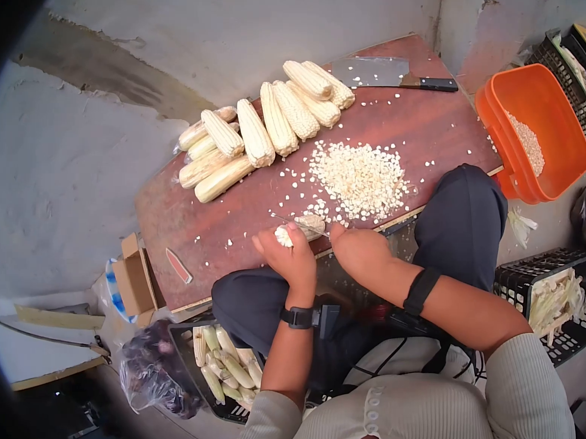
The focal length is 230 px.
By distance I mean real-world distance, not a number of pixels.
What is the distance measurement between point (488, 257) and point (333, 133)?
0.386 metres

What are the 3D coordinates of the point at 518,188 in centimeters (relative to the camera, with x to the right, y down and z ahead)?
(50.1, -7.2, 32.5)

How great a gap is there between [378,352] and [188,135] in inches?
25.66

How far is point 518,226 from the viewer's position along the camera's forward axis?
1.683 ft

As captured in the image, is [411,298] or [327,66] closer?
[411,298]

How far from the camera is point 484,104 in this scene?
321 mm

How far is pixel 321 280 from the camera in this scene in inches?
29.28

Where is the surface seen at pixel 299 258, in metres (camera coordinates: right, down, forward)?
(0.009, 0.059, 0.347)

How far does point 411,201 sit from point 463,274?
18.2cm

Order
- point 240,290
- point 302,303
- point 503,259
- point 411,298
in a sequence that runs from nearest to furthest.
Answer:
point 411,298
point 302,303
point 240,290
point 503,259

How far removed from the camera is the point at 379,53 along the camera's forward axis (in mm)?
413

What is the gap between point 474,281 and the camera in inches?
11.13

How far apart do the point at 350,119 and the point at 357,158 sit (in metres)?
0.090

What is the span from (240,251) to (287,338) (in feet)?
0.785

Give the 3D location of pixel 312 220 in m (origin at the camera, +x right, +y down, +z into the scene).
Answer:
(0.035, 0.002, 0.418)

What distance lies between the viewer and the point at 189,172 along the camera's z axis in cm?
49.8

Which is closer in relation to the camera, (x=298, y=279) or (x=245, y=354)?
(x=298, y=279)

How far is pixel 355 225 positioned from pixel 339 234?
104 millimetres

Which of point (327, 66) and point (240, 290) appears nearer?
point (240, 290)

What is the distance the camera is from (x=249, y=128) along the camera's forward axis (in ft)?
1.431

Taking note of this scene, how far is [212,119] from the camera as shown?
449mm

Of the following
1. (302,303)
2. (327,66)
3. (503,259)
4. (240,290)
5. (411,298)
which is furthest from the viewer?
(503,259)

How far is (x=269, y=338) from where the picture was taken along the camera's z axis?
1.234 feet
